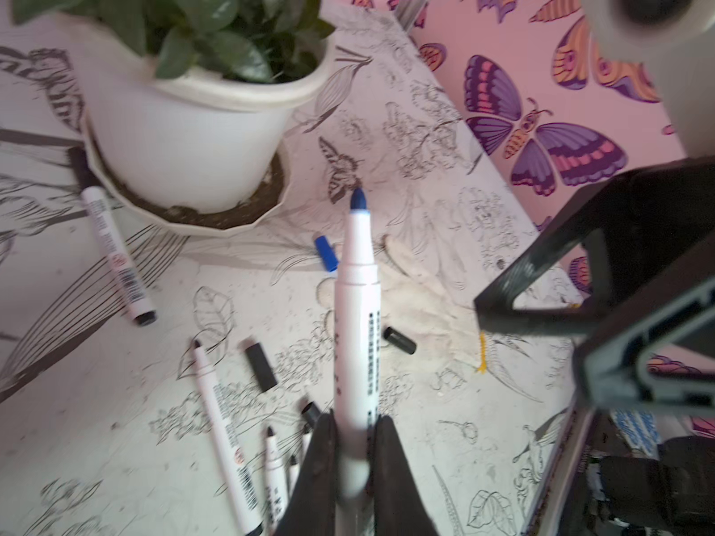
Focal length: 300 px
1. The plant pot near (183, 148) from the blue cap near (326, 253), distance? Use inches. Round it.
As the crow flies, the plant pot near (183, 148) to the blue cap near (326, 253) is 6 inches.
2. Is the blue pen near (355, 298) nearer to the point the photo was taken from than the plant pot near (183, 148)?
yes
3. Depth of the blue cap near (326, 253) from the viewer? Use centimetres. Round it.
The camera sees the blue cap near (326, 253) at a depth of 30 centimetres.
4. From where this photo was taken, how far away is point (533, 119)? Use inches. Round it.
Point (533, 119) sits 22 inches from the camera.
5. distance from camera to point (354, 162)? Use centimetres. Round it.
The camera sees point (354, 162) at a depth of 39 centimetres.
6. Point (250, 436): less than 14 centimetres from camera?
no
